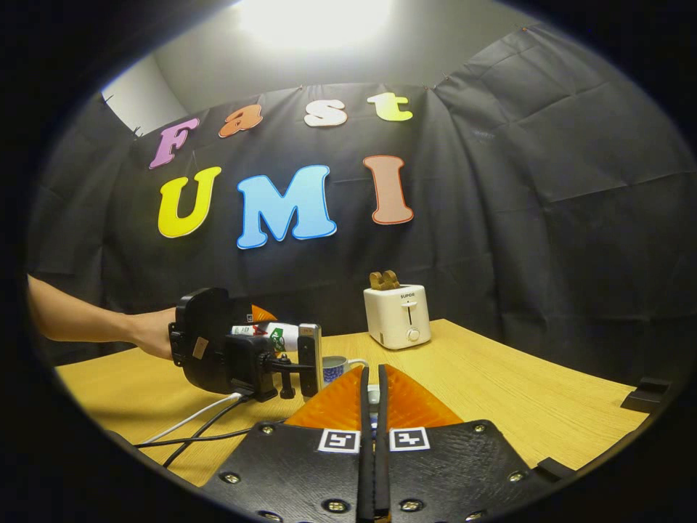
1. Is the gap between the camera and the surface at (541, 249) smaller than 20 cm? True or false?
False.
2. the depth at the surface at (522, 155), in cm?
The depth of the surface at (522, 155) is 48.3 cm.
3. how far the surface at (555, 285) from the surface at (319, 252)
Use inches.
In the real scene, the surface at (555, 285) and the surface at (319, 252) are separated by 28.6 in, point to point.
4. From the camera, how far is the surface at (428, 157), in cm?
The distance from the camera to the surface at (428, 157) is 82.1 cm.
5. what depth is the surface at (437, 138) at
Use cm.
Looking through the camera, the surface at (437, 138) is about 81.4 cm away.
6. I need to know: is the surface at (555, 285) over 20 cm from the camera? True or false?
True.
